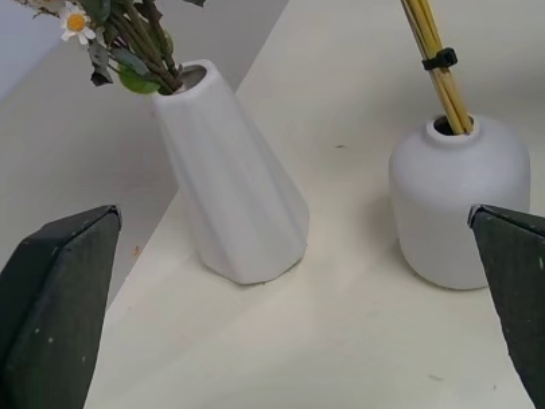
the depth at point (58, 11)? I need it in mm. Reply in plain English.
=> Approximately 242 mm.
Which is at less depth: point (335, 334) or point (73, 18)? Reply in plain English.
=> I'd say point (73, 18).
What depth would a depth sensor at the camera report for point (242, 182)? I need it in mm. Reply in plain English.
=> I'd estimate 314 mm.
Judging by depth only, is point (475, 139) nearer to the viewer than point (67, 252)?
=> No
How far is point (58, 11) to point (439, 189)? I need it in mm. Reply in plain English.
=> Roughly 203 mm in a straight line.
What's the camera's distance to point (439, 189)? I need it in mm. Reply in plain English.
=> Around 268 mm.
